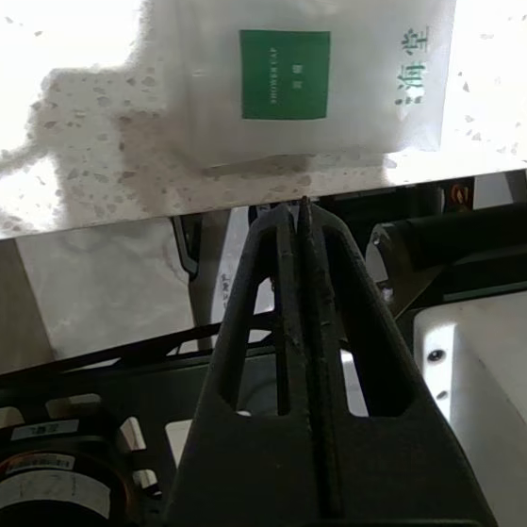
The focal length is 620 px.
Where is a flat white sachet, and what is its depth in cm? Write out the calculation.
Position in the image: (307, 65)
Opposite edges: (175, 66), (449, 52)
Span in pixels = √((449 − 175)² + (66 − 52)²) = 274 px
Physical span ≈ 9.0 cm
Depth = focal length × physical span / span in pixels = 620 × 9.0 / 274 = 20.4 cm
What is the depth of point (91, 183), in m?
0.23
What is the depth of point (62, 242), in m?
1.20
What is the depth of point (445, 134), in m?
0.23
